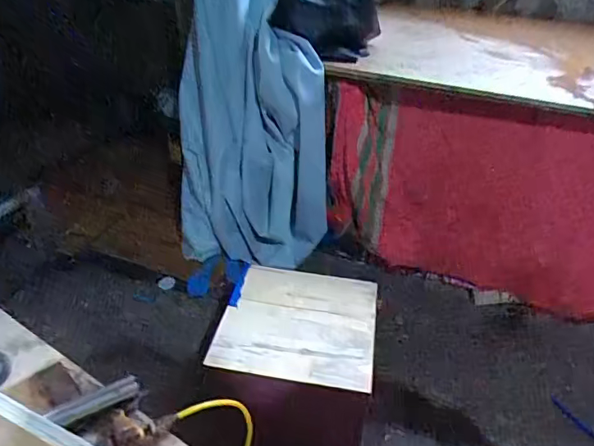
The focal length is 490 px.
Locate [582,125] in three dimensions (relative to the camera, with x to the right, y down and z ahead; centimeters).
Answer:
(86.0, -29.6, 149.0)

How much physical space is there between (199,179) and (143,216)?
13.18 inches

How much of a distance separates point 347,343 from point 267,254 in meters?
0.963

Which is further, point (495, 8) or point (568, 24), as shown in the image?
point (495, 8)

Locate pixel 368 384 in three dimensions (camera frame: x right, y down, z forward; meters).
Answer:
(0.174, 0.392, 1.193)

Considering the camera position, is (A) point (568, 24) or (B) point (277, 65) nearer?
(B) point (277, 65)

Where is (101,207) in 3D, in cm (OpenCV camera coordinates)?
(-88.2, -7.2, 222.6)

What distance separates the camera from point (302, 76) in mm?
1929

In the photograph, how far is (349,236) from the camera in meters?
2.202

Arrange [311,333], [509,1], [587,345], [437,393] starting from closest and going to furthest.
[311,333]
[437,393]
[587,345]
[509,1]

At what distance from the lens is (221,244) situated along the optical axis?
2207 millimetres

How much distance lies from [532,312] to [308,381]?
3.771ft

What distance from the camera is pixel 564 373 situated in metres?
1.886

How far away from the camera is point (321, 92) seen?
1.948 metres

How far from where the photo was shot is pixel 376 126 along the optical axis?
205.7 cm

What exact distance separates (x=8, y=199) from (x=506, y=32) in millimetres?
2307

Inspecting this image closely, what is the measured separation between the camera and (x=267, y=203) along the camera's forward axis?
7.030 feet

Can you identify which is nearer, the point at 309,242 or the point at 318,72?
the point at 318,72

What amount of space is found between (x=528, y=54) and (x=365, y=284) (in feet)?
4.069

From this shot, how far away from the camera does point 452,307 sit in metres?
1.958

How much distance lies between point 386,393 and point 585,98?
1.154 meters

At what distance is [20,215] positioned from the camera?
2242mm

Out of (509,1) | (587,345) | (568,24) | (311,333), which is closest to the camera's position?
(311,333)
